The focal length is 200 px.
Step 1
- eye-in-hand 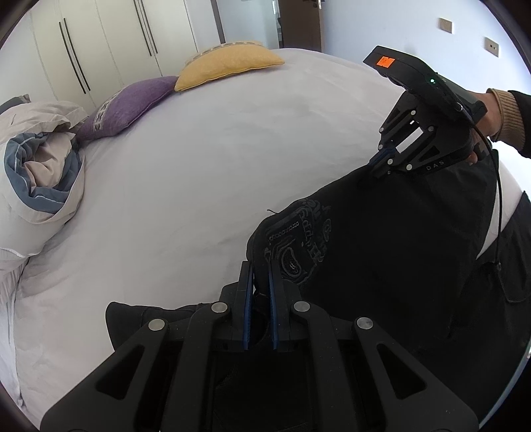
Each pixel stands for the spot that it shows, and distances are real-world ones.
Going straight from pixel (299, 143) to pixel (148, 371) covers 35 cm.
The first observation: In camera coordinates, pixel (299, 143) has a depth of 33 cm.
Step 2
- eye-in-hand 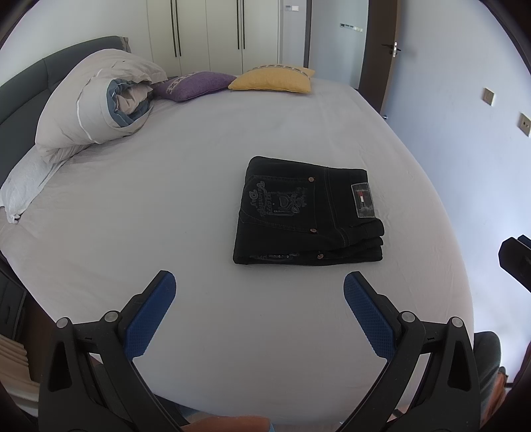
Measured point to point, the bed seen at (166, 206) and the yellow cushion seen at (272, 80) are 91 cm apart.
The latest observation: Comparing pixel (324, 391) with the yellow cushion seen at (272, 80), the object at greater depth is the yellow cushion seen at (272, 80).
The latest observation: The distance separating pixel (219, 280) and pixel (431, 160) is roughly 211 cm.
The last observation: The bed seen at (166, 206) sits 42 cm from the camera.
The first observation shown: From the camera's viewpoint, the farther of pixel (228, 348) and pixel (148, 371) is pixel (228, 348).
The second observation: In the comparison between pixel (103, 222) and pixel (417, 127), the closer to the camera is pixel (103, 222).
